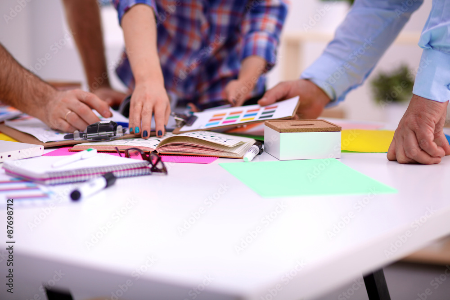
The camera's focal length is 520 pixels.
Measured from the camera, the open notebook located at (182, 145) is 84 cm away.
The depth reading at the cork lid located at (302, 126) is 84 cm.
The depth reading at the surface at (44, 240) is 56 cm.
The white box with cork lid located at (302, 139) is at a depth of 82 cm.
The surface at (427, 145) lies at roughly 79 cm from the camera.
